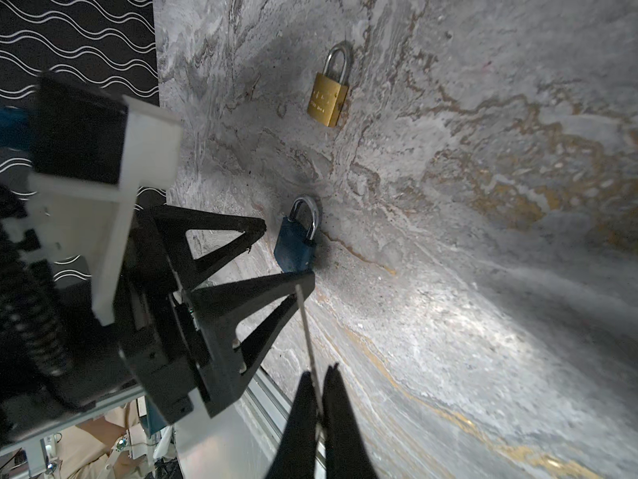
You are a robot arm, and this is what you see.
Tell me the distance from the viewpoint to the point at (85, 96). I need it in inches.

Approximately 3.5 inches

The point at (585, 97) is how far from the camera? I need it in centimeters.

Approximately 8.6 centimeters

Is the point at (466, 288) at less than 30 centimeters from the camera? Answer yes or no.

Yes

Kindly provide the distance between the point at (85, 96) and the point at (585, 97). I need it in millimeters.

Approximately 166 millimeters

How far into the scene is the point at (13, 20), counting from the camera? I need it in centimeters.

Approximately 45.0 centimeters

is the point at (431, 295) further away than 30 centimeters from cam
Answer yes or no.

No

